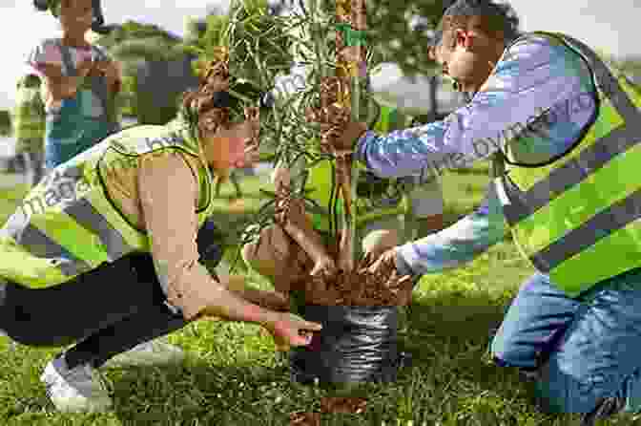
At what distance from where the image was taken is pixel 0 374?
2281mm

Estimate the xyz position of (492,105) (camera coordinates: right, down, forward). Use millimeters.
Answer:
(446, -278, 1760)

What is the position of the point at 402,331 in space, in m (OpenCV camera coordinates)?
(0.30, 0.43, 2.48)

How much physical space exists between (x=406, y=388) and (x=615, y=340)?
0.63 metres

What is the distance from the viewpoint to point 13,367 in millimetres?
2307

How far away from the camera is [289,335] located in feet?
6.19

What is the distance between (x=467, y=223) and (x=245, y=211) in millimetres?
4247

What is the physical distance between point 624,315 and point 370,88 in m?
1.01

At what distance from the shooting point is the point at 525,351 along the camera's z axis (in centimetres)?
225

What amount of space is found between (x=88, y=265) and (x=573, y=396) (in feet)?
4.73

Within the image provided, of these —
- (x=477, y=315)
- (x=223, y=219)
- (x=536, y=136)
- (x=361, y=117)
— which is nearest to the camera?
(x=536, y=136)

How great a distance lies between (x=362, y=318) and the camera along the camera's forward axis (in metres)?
2.02

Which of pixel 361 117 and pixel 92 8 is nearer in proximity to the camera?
pixel 361 117

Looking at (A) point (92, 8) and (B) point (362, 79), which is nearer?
(B) point (362, 79)

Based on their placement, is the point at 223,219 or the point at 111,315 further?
the point at 223,219

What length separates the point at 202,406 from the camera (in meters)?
2.08

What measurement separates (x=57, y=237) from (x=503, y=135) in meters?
1.24

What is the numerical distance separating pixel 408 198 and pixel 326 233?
0.42m

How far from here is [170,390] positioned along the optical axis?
2.14 meters

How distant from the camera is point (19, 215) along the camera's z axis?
1926 mm

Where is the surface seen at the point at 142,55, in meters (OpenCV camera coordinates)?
(-3.27, -2.88, 12.50)

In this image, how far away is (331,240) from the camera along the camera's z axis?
2.39 meters

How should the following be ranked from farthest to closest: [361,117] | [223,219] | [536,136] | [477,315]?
[223,219] → [477,315] → [361,117] → [536,136]
